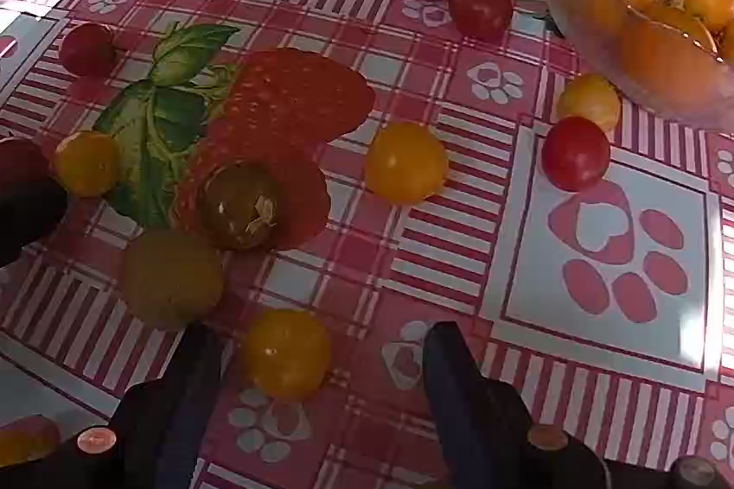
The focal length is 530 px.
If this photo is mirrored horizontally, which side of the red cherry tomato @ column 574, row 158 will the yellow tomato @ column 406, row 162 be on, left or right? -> Right.
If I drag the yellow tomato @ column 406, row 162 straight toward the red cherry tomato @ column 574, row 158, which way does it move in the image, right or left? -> Right.
